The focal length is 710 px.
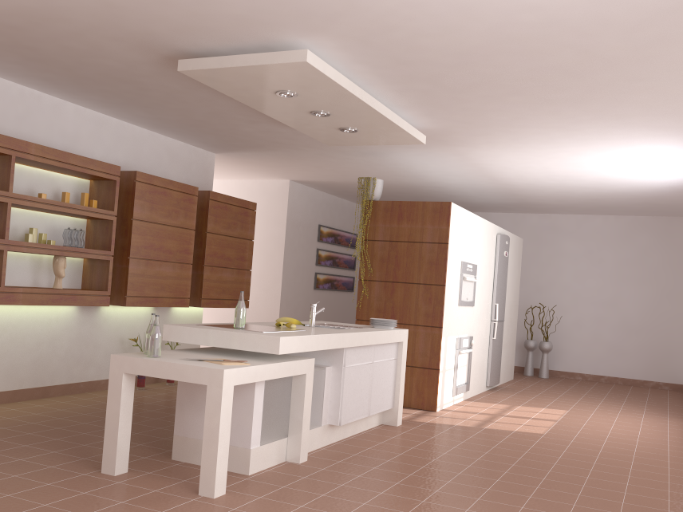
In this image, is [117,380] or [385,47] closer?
[117,380]

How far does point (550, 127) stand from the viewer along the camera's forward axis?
222 inches

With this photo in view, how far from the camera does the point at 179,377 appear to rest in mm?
3651

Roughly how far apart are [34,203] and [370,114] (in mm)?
2572

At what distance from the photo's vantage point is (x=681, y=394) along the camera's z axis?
9608 millimetres

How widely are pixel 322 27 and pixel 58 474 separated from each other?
2.78m

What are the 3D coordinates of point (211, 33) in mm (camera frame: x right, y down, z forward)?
(-748, -1274, 4101)

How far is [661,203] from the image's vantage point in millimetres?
9093

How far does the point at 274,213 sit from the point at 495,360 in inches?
137

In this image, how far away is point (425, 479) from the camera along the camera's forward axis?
4.16m

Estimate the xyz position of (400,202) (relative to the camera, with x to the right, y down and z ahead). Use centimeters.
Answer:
(58, -52, 695)

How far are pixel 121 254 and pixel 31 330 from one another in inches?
38.9

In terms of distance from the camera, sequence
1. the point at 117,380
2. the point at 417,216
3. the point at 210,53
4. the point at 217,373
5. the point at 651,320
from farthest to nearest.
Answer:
the point at 651,320
the point at 417,216
the point at 210,53
the point at 117,380
the point at 217,373

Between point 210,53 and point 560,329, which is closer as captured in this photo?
point 210,53

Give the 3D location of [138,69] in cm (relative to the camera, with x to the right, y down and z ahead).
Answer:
(-140, -128, 493)

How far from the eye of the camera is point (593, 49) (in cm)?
387

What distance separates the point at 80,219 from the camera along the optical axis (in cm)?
610

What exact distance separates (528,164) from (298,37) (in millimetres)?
3827

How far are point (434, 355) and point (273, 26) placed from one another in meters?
3.76

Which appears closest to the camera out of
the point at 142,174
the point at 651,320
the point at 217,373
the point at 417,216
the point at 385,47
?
the point at 217,373

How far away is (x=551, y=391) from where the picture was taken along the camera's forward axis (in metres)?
8.91

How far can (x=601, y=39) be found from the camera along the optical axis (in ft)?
12.2

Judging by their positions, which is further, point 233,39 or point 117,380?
point 233,39
